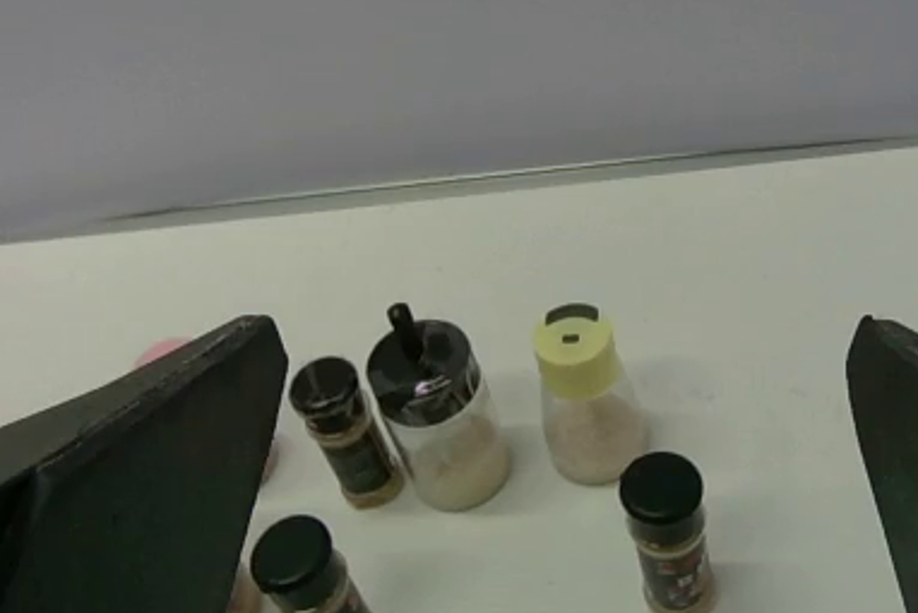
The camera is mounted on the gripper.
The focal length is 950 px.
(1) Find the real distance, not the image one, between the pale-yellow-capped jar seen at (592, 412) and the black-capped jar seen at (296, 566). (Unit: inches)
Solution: 7 in
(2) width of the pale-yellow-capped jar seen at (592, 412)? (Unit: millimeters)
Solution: 52 mm
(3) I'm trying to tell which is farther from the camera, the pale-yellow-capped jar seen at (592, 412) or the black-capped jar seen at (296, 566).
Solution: the pale-yellow-capped jar
